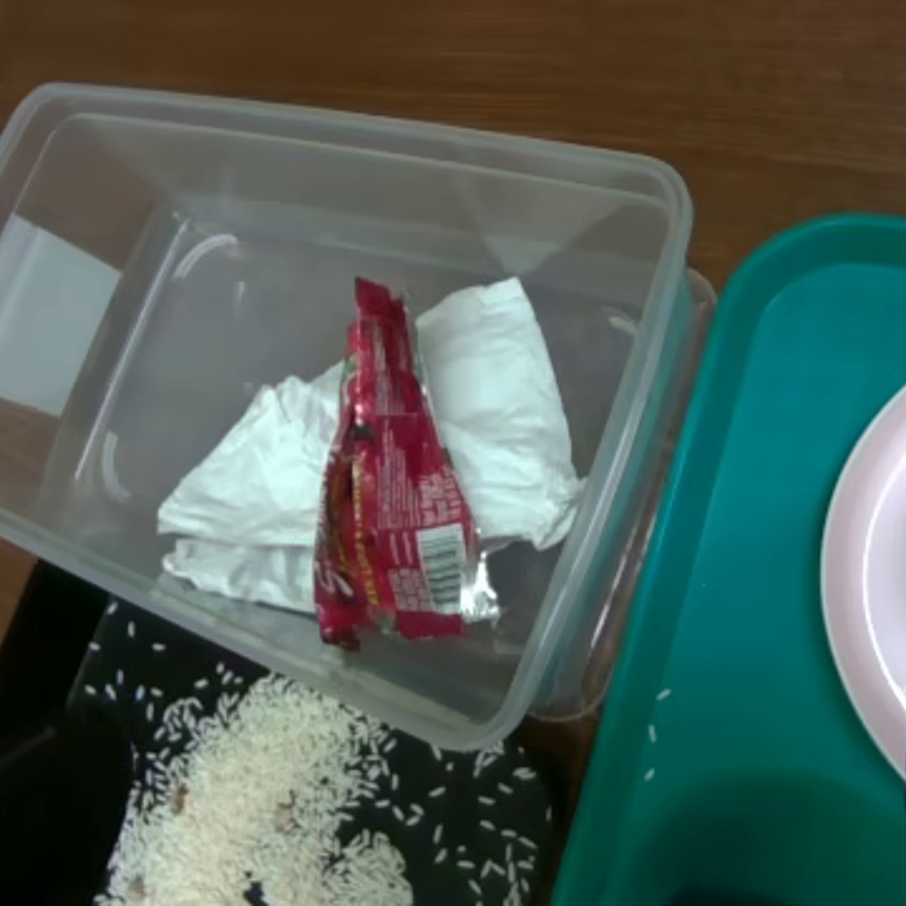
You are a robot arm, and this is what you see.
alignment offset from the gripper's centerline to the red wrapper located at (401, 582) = 4.3 centimeters left, 9.6 centimeters down.
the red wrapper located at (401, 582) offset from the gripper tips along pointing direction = 17.0 centimeters.
